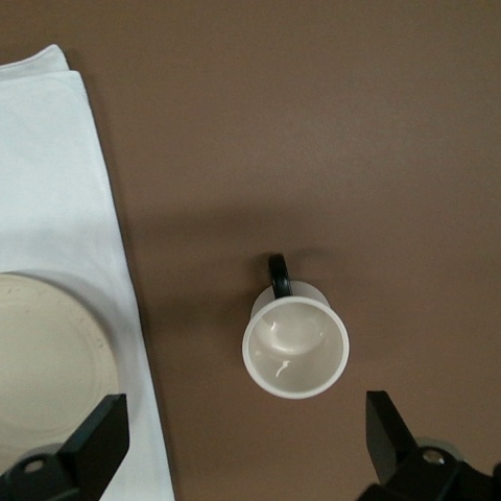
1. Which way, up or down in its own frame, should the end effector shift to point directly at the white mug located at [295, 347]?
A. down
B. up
A.
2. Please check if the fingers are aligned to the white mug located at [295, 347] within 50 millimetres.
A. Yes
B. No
B.
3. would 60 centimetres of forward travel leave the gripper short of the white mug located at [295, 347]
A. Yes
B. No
B.
